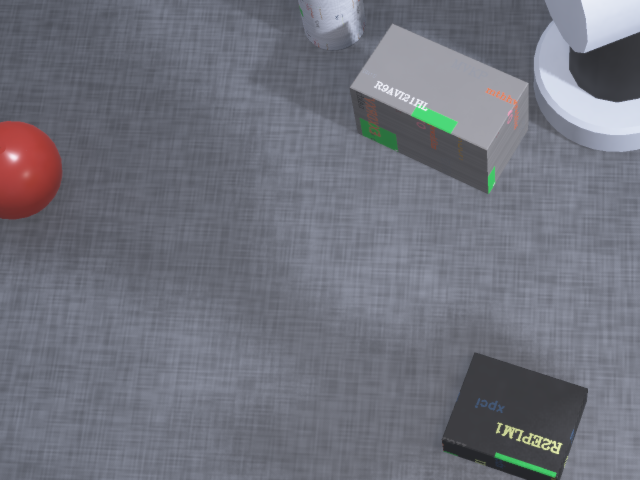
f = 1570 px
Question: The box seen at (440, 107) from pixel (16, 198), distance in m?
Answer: 0.34 m

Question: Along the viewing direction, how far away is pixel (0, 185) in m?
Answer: 1.24 m

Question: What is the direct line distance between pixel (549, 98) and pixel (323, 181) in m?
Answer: 0.19 m

